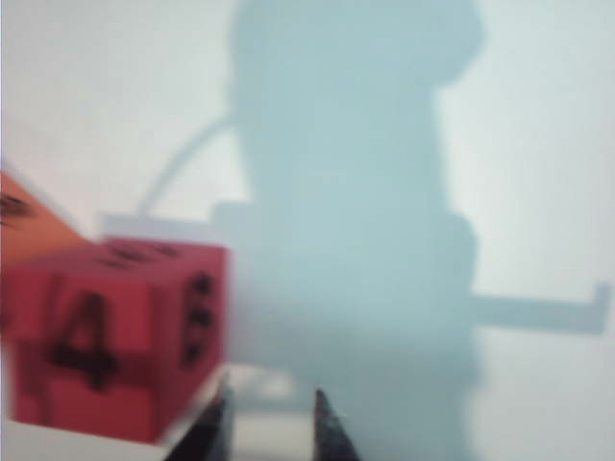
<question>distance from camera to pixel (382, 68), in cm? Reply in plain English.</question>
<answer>From where the picture was taken, pixel (382, 68) is about 15 cm away.</answer>
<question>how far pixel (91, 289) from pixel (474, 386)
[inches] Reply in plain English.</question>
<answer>The segment joining pixel (91, 289) and pixel (474, 386) has a length of 5 in.</answer>
